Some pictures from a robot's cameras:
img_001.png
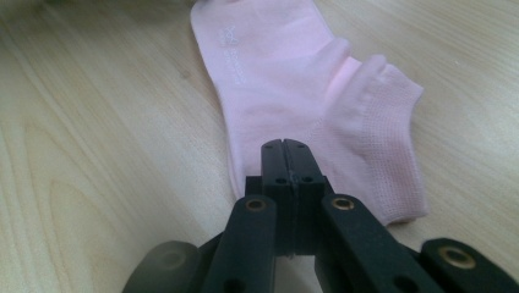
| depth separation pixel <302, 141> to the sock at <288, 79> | 25 mm |
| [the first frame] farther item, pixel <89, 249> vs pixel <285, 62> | pixel <285, 62> |
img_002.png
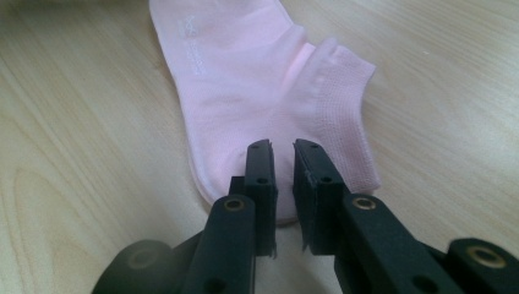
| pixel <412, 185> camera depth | 115 mm |
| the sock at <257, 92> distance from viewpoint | 131 mm |
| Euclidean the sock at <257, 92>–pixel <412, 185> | 82 mm |
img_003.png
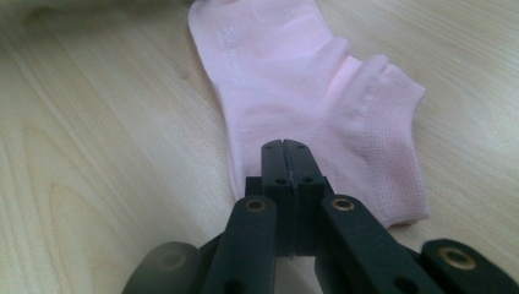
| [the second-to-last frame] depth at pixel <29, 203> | 109 mm |
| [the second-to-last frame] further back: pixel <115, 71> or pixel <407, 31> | pixel <407, 31> |
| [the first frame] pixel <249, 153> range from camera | 107 mm |
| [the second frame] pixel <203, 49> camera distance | 157 mm |
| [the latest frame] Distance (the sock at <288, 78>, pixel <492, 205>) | 105 mm |
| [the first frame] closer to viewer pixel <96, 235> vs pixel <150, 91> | pixel <96, 235> |
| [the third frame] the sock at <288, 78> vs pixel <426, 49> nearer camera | the sock at <288, 78> |
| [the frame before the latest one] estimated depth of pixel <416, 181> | 116 mm |
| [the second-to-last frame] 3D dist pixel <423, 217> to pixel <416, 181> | 16 mm |
